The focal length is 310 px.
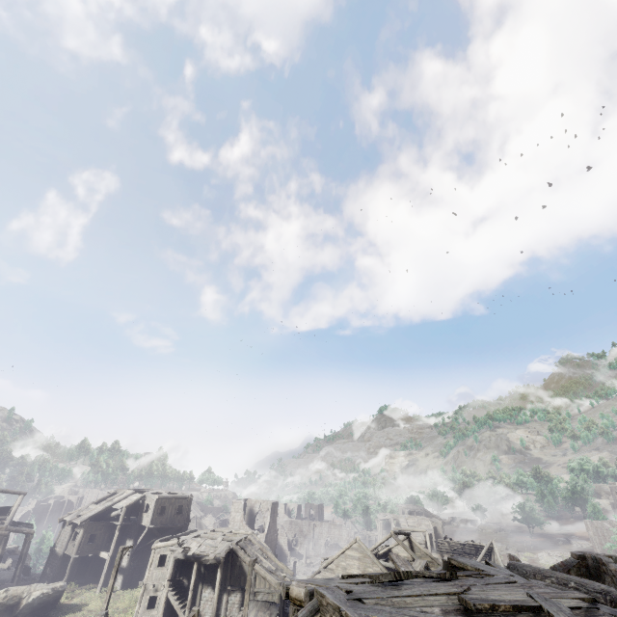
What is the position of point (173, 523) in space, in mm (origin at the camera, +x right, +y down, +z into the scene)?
(-16328, 25973, 37188)

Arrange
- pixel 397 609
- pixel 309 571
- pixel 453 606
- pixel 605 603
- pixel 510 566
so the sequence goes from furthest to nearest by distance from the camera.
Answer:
pixel 309 571 > pixel 510 566 > pixel 605 603 > pixel 453 606 > pixel 397 609

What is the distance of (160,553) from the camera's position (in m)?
28.4

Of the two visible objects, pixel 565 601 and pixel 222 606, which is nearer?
pixel 565 601

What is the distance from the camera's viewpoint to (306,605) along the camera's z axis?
219 inches

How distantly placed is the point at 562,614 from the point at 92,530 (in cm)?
4563

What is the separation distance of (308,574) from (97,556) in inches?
1668

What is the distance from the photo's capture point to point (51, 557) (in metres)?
34.5

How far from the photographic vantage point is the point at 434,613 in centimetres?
482

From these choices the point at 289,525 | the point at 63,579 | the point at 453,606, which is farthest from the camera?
the point at 289,525

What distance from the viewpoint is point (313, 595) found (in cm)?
598

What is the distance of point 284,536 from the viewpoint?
230 feet

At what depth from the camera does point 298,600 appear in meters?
6.80

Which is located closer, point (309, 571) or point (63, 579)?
point (63, 579)

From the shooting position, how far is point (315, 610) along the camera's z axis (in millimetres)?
5410

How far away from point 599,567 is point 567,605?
2853 centimetres

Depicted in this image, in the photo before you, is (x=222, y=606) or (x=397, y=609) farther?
(x=222, y=606)

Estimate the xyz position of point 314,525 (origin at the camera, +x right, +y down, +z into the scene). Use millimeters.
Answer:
(1587, 55054, 78125)

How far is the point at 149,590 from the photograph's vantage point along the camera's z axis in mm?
27156

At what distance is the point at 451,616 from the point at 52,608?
4065 cm

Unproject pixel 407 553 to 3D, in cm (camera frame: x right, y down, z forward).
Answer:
(1284, 3189, 4009)

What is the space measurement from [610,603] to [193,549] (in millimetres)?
31242

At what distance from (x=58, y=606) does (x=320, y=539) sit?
62981mm
